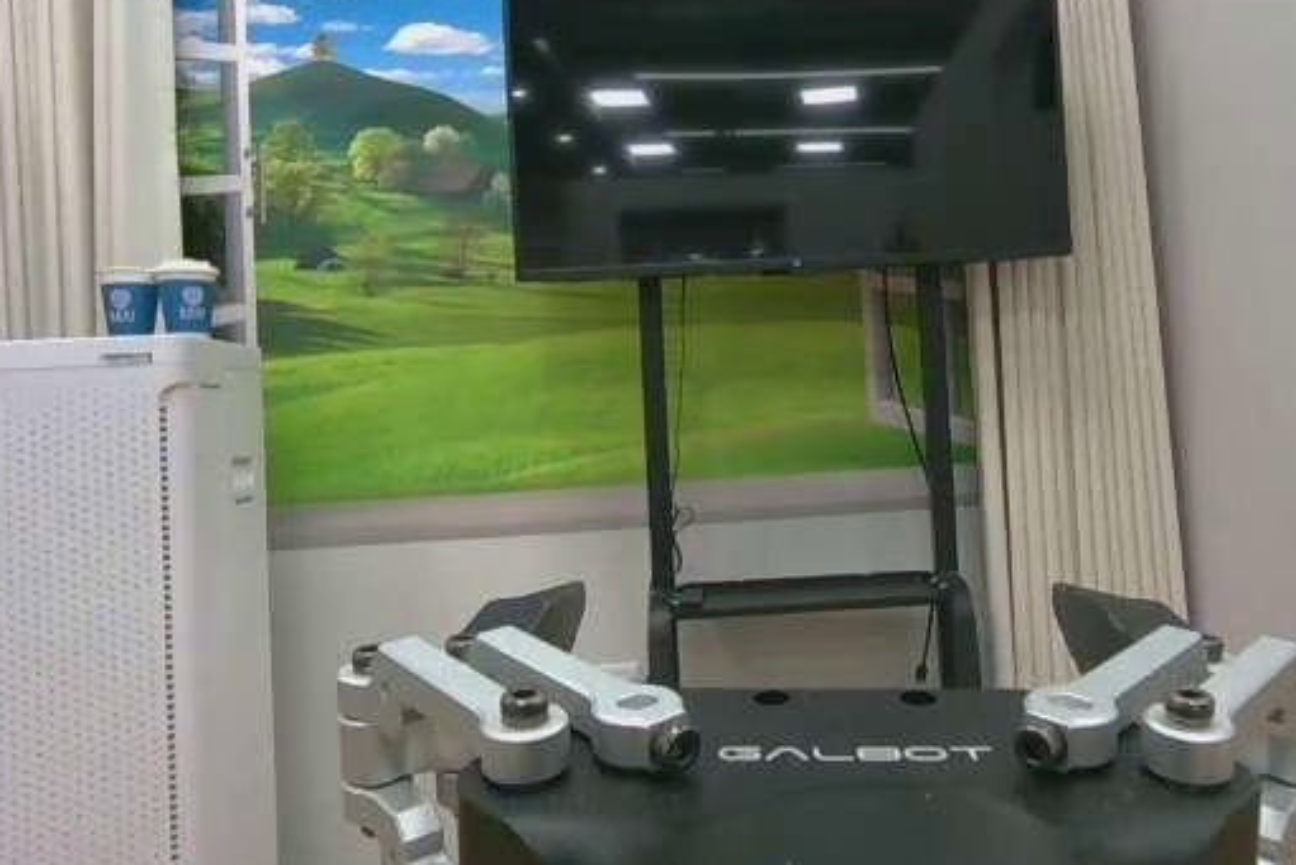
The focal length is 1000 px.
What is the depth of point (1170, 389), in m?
1.890
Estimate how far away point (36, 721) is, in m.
1.370
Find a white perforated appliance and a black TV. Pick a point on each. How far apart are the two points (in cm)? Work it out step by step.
White perforated appliance: at (112, 648), depth ≈ 138.0 cm
Black TV: at (784, 105), depth ≈ 170.8 cm
Difference across the image ≈ 126.8 cm
Depth difference = 170.8 − 138.0 = 32.8 cm
Straight-line distance = √(difference across the image² + depth difference²) = √(126.8² + 32.8²) = 131.0 cm
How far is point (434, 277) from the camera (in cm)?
191.0
